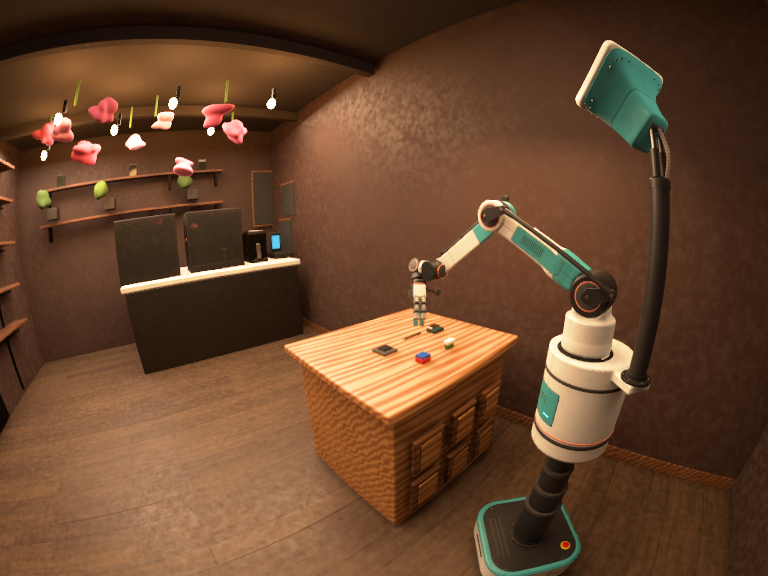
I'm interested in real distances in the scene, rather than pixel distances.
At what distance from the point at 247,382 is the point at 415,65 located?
134.47 inches

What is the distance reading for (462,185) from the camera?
2.140 metres

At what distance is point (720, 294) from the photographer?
0.924 metres

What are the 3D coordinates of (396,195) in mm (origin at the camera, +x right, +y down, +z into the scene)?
(112, -832, 2669)

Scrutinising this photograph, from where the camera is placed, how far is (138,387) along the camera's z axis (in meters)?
2.453

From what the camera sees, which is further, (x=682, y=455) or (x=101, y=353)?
(x=101, y=353)

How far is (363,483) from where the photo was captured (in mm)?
1430

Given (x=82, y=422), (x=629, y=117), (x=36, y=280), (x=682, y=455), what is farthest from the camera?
(x=36, y=280)

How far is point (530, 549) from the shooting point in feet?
2.878

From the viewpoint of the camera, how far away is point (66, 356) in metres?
2.767

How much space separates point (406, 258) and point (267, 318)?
6.947 feet

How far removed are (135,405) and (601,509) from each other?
3.812m

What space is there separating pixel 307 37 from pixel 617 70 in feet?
8.361

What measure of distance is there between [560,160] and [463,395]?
1494 millimetres

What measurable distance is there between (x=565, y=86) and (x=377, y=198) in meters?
1.943

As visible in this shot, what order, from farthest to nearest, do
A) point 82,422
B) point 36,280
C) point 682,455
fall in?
point 36,280 → point 82,422 → point 682,455

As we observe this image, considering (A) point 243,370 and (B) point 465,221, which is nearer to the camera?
(B) point 465,221

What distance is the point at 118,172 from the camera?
10.061 feet

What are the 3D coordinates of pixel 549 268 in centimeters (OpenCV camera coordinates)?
(48.4, -5.7, 80.6)

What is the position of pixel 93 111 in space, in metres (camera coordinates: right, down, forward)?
(-2.005, -1.218, 1.167)

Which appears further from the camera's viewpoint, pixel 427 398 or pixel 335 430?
pixel 335 430

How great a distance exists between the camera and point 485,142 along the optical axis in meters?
1.916

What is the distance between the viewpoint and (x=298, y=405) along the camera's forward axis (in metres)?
2.464
